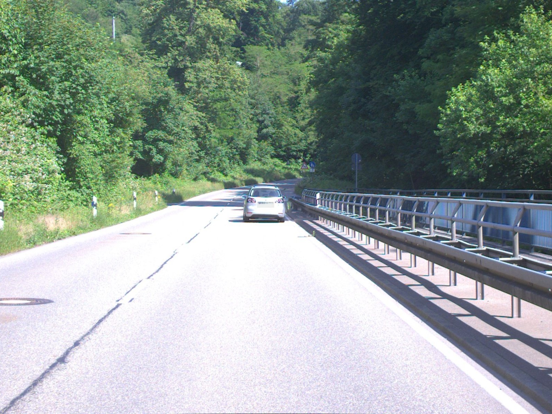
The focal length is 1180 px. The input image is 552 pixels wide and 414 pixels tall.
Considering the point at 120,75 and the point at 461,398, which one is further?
the point at 120,75

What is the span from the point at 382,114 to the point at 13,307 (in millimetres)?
60557

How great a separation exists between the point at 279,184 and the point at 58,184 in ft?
43.5

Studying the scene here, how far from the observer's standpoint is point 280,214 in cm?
4896

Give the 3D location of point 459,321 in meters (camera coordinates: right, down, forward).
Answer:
(1.98, 1.22, 12.73)

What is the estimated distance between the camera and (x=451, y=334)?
12348mm

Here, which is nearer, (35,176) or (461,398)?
(461,398)

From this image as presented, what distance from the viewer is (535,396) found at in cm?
853

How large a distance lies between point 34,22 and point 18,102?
24.3 feet

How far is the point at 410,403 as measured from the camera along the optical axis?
8.48m

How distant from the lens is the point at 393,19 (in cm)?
7181

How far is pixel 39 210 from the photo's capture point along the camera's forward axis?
1344 inches

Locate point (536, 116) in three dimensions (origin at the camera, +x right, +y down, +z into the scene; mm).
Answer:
(7932, -2753, 36065)

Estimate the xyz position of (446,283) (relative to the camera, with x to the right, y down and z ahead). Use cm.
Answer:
(251, 112, 1743)

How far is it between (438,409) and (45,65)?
36149 millimetres

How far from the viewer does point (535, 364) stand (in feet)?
31.5

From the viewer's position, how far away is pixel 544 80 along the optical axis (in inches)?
1431

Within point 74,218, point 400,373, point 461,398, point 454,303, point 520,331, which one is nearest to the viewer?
point 461,398

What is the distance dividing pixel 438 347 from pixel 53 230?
2191 centimetres

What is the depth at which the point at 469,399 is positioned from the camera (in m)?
8.64

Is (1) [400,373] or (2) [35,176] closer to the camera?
(1) [400,373]

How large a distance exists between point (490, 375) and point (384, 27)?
217 ft

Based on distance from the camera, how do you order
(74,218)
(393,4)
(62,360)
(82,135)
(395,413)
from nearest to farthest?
(395,413) < (62,360) < (74,218) < (82,135) < (393,4)
